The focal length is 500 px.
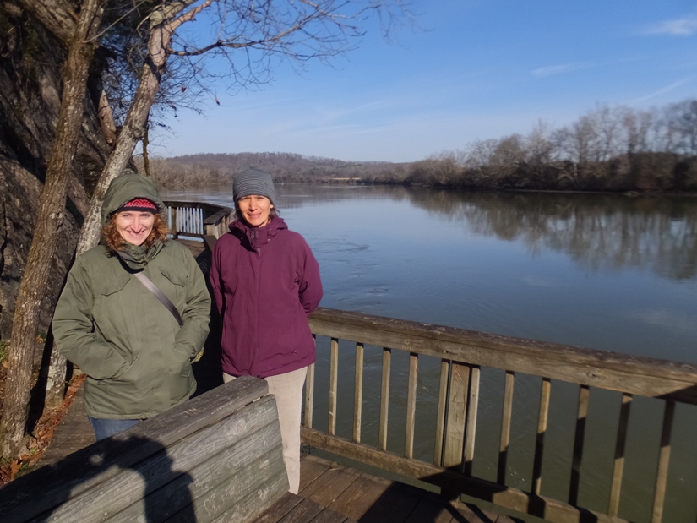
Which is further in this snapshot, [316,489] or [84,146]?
[84,146]

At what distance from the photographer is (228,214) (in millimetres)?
9695

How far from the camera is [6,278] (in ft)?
17.0

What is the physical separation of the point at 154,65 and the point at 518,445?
5.42m

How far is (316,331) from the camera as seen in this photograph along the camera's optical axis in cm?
296

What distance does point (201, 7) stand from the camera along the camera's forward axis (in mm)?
4004

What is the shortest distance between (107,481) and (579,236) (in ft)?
76.1

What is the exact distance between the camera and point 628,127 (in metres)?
58.1

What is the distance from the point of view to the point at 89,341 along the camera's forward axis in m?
2.02

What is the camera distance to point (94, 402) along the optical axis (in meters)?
2.11

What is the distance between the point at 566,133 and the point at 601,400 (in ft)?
209

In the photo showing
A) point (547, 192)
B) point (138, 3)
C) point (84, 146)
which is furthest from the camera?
point (547, 192)

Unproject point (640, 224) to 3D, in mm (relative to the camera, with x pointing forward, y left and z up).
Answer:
(25062, -14665, 1865)

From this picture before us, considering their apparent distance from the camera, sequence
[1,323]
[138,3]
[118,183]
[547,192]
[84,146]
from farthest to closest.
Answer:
[547,192] > [84,146] > [1,323] > [138,3] > [118,183]

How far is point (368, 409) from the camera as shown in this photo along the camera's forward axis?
6.36 m

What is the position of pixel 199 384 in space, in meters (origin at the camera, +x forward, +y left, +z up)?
(4.70, 1.40, -1.16)

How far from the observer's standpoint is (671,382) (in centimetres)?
207

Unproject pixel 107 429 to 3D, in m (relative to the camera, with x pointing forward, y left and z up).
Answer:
(2.12, 1.02, -0.71)

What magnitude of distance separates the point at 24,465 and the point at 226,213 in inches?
255

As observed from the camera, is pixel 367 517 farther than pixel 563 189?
No

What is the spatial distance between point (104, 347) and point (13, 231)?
4.22 meters

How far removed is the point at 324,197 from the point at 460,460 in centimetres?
4885

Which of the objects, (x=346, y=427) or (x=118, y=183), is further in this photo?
(x=346, y=427)
